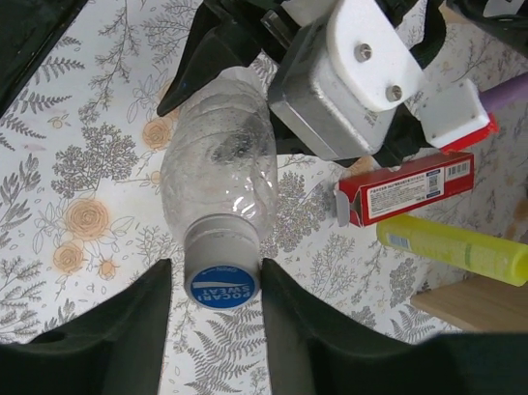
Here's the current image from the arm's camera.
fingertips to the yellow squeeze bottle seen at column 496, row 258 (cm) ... 34.5
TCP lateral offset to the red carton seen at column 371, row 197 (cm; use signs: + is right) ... 17.7
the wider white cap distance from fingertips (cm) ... 1.3
